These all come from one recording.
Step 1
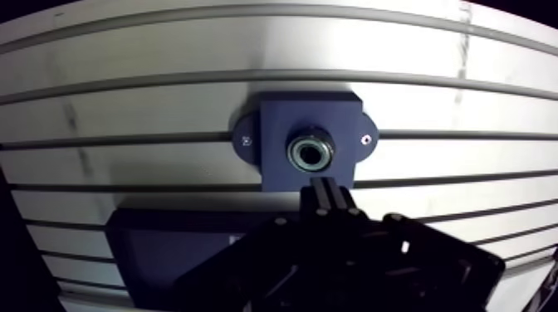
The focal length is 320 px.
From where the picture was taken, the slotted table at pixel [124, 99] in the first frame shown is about 23.9 cm away.
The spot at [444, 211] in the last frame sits 30.5 cm from the camera.
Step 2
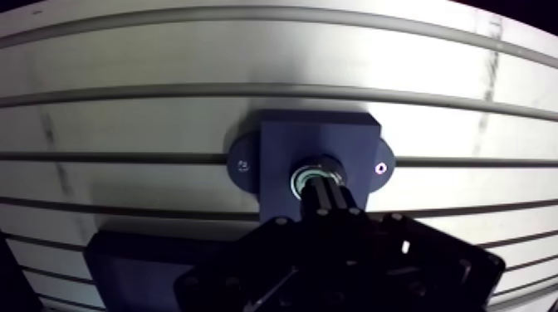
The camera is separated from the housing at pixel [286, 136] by 19.1 cm.
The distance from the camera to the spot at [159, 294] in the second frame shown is 28.1 cm.
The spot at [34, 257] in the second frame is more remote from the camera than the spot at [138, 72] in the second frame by 8.0 cm.
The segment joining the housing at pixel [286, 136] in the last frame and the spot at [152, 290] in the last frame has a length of 20.6 cm.
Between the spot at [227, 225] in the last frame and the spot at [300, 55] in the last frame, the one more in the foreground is the spot at [300, 55] in the last frame.
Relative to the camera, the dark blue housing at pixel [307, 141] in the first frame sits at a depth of 22.5 cm.
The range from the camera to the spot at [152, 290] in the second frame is 27.7 cm.
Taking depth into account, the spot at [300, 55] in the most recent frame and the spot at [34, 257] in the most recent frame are 34.0 cm apart.
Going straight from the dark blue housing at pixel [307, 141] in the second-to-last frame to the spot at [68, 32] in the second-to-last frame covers 21.6 cm.
